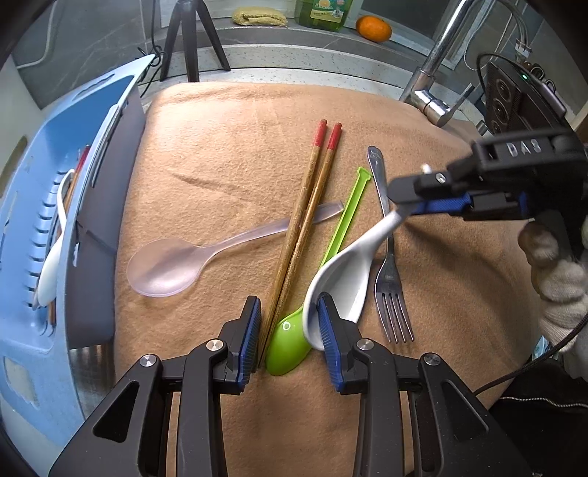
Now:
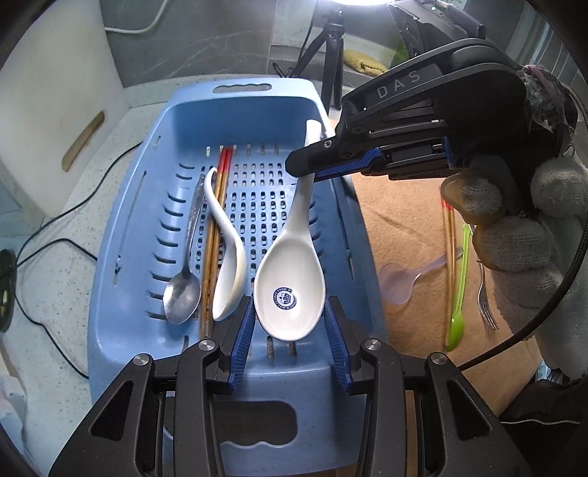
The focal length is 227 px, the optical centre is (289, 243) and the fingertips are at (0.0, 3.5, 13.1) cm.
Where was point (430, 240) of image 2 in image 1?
[267, 196]
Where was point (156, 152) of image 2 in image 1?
[29, 171]
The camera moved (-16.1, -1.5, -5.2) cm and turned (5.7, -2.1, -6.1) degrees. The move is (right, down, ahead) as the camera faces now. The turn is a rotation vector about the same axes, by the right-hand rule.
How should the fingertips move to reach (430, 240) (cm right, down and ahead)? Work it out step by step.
Same point in image 1: (267, 196)
Lens distortion: too large to triangulate
Estimated depth ≈ 21.3 cm
Right of the camera ≈ 15.4 cm
Down from the camera ≈ -0.3 cm
Offset = (right, down, depth) - fingertips = (15.4, -0.3, 21.3) - (0.0, 3.5, 13.1) = (15.4, -3.8, 8.2) cm
Between the fingers? no
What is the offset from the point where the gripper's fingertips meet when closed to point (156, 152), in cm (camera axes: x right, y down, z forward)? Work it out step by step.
Same point in image 1: (29, 171)
Lens distortion: too large to triangulate
Estimated depth ≈ 18.2 cm
Right of the camera ≈ -13.1 cm
Down from the camera ≈ -8.9 cm
Offset = (right, down, depth) - fingertips = (-13.1, -8.9, 18.2) - (0.0, 3.5, 13.1) = (-13.1, -12.4, 5.1) cm
Between the fingers? no
